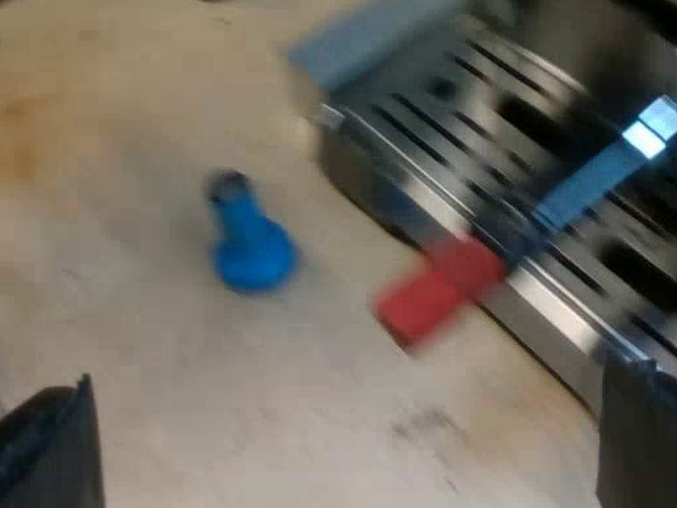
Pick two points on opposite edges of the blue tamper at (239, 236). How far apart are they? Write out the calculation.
Actual size ~ 4.3 cm
Edges: (212, 256), (267, 217)
Apparent size = sqrt((267 - 212)**2 + (256 - 217)**2) = 67 px
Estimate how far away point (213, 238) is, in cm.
50.9
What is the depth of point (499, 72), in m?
0.486
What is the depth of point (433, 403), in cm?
42.3
